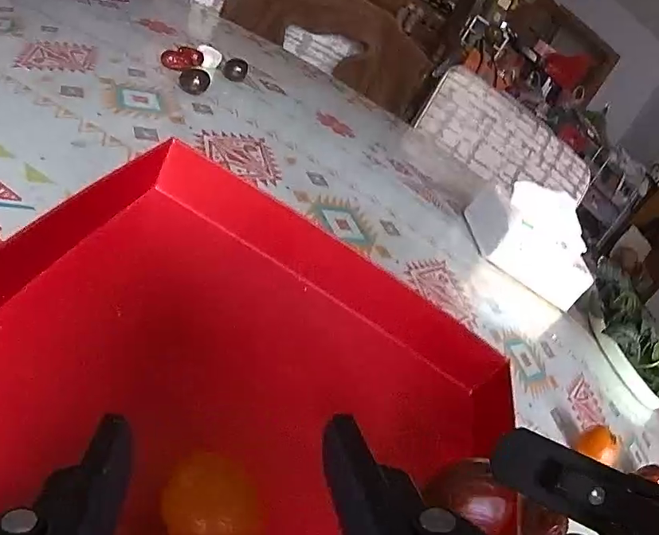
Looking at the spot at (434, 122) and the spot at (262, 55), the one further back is the spot at (434, 122).
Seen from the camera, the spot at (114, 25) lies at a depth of 462 millimeters.
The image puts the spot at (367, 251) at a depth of 357 millimeters.
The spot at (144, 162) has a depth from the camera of 231 millimeters.
